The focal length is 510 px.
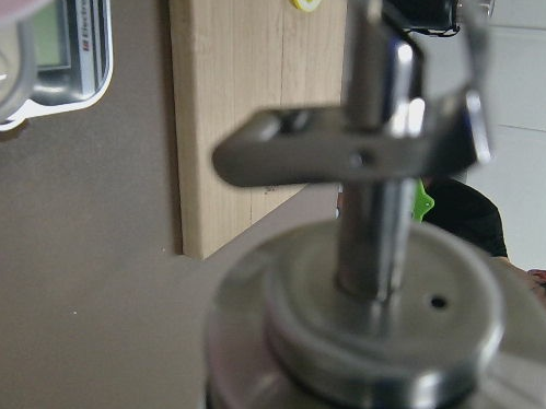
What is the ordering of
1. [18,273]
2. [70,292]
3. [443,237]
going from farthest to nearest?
[70,292] → [18,273] → [443,237]

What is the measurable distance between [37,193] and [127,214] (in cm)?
6.3

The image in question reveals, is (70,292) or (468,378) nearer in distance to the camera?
(468,378)

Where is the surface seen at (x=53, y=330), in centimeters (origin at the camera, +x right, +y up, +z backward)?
(-11.4, -6.5, -26.8)

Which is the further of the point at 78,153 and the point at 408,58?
the point at 78,153

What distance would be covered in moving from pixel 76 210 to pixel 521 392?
0.714 feet

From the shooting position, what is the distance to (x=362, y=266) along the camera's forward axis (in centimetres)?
14.2

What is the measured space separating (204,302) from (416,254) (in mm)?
259

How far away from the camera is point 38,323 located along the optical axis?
0.848ft

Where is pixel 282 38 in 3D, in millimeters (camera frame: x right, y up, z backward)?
(8, 125, -381)

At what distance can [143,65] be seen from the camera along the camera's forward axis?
283 mm

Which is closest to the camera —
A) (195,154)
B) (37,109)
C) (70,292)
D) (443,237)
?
(443,237)

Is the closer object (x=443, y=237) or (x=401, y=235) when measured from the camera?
(x=401, y=235)

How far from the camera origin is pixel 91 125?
260 millimetres

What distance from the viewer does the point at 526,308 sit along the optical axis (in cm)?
15.2

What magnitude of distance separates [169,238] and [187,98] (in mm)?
93

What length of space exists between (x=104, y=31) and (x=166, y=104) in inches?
3.18

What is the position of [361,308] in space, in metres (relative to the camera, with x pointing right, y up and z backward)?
(0.026, -0.030, -0.145)

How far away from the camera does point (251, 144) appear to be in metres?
0.131

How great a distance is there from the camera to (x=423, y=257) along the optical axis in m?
0.163

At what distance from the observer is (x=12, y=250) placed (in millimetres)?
236

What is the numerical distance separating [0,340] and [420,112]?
0.220m

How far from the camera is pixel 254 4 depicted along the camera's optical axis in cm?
33.6
